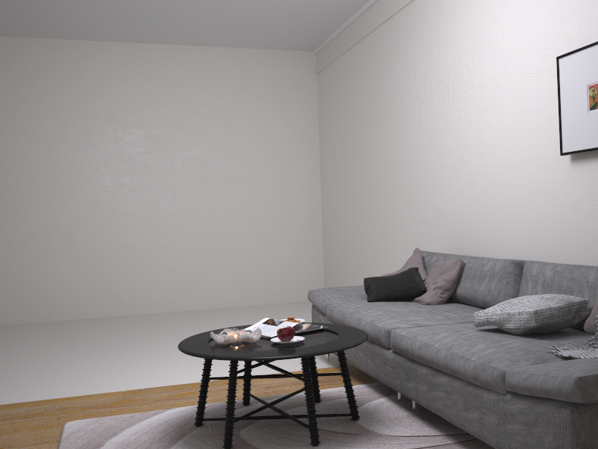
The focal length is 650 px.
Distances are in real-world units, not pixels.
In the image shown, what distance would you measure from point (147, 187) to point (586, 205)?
5421 millimetres

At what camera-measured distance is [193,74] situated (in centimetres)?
792

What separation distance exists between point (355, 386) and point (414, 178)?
2360 millimetres

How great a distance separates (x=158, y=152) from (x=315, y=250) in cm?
230

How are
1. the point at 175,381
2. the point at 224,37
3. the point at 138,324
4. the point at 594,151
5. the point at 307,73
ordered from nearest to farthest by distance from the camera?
1. the point at 594,151
2. the point at 175,381
3. the point at 138,324
4. the point at 224,37
5. the point at 307,73

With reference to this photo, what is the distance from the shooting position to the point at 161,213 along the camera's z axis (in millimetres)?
7818

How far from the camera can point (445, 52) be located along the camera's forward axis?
507 cm

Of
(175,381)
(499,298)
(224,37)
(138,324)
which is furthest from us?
(224,37)

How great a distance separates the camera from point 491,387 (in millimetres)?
2495

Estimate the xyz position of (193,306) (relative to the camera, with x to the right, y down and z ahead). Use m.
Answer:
(-1.27, 0.99, 7.92)

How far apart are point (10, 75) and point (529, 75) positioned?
5813mm

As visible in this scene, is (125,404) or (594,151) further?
(125,404)

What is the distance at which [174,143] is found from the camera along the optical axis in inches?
310

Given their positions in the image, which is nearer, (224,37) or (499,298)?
(499,298)

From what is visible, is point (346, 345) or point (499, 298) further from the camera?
point (499, 298)

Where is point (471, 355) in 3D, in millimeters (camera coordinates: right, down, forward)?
(727, 551, 2707)

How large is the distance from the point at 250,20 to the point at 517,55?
362 cm

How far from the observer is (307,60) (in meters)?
8.31

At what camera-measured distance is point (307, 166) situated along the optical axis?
8.30 metres

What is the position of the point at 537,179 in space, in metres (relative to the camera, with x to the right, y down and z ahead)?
(1.50, -0.28, 3.99)

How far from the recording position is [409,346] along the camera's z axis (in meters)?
3.19

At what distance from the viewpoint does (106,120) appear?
7.65 m

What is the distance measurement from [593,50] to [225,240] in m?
5.38
